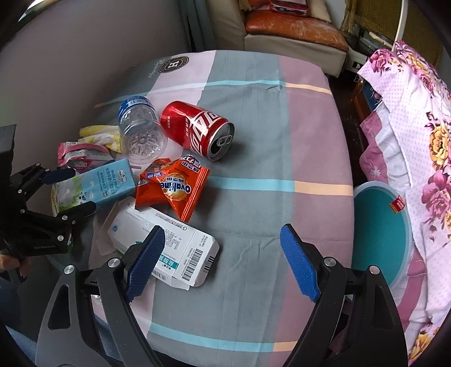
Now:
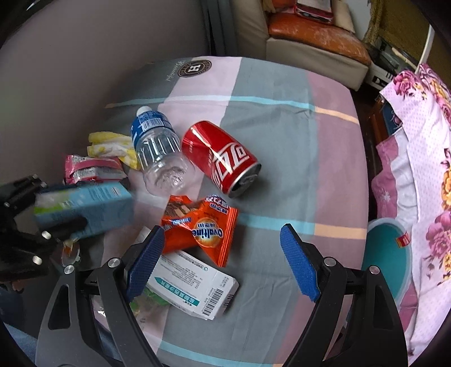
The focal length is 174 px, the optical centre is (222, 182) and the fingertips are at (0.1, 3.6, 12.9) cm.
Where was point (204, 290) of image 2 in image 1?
[183, 251]
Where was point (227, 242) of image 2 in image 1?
[193, 197]
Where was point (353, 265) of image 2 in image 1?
[343, 223]
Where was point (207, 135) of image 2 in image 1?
[182, 109]
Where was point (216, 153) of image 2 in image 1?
[191, 119]
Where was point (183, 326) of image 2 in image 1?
[171, 302]
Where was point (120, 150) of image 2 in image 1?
[108, 137]
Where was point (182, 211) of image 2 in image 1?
[157, 169]
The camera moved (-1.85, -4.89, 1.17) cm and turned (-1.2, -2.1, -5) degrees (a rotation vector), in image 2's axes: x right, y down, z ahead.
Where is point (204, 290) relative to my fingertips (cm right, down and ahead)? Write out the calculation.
In image 1: (183, 251)
Lens distortion: too large to triangulate
Depth ≈ 16.0 cm
Right of the camera ≈ -2.0 cm
Down from the camera ≈ 11.7 cm
From the fingertips = (right, down, depth) - fingertips = (-2.0, 11.7, 16.0) - (0.1, 3.6, 12.9) = (-2.1, 8.1, 3.1) cm
Would closing now pinch that exact spot? no
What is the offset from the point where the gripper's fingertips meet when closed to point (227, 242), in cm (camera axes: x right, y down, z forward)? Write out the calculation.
In image 1: (193, 197)
Lens distortion: small
Corrected for the turn = (193, 197) rotated by (1.2, 2.1, 5) degrees = (199, 191)
Disparity in y = 191 - 242 = -51 px
Pixels from centre = 191 - 182 = 9 px
Depth = (focal length * move down - pixels from centre * move ahead) / disparity = (174 * (-4.89) - 9 * 1.17) / (-51) = (-850.86 - 10.53) / (-51) = -861.39 / (-51) = 16.9 cm
Right of the camera ≈ 0.4 cm
Down from the camera ≈ 6.1 cm
From the fingertips = (right, down, depth) - fingertips = (0.4, 6.1, 16.9) - (0.1, 3.6, 12.9) = (0.3, 2.5, 4.0) cm
Would closing now pinch that exact spot? no
